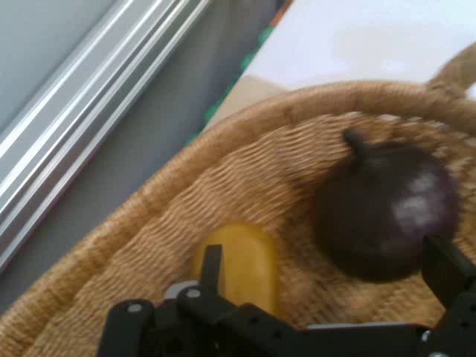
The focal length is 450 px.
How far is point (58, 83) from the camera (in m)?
0.459
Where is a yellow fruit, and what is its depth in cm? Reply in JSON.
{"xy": [242, 271], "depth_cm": 22.9}
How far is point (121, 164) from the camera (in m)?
0.598
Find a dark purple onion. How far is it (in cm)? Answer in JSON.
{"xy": [386, 212], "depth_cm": 22.2}
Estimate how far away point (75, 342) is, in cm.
23.6
